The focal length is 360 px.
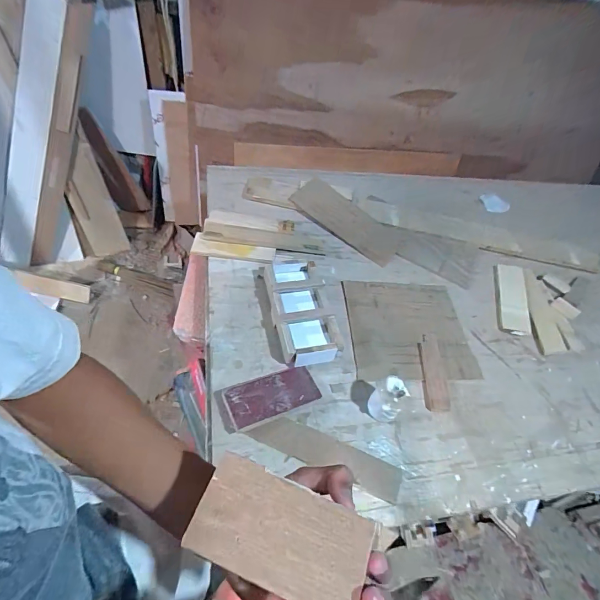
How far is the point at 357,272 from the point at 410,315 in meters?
0.192

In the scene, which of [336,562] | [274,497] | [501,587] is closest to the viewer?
[336,562]

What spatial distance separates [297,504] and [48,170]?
1.796m

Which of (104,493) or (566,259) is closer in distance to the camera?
(104,493)

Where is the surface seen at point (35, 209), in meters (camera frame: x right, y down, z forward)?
(-1.181, -0.403, 1.595)

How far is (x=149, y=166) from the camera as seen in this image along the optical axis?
1.788 metres

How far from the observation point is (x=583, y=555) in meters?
1.170

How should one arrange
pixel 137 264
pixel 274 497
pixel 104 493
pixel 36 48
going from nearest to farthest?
pixel 274 497 < pixel 104 493 < pixel 36 48 < pixel 137 264

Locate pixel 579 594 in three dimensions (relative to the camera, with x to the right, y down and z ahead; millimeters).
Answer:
(867, 913, 1107)

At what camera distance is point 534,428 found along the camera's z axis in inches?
31.69

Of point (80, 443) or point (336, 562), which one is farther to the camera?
point (80, 443)

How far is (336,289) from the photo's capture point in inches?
39.01

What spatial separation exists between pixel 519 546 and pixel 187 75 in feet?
6.956

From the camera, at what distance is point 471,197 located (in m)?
1.278

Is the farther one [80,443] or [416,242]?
[416,242]

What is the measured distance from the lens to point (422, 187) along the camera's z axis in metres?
1.259

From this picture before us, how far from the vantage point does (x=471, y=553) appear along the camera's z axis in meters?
1.138

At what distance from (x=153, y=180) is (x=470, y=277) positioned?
60.12 inches

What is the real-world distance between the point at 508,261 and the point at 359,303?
1.818 feet

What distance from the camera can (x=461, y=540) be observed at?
1157 mm

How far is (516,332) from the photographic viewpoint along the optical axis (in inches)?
37.90

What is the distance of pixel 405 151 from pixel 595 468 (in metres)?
1.499

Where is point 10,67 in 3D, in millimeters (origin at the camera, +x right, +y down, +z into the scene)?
(-1040, -836, 1285)
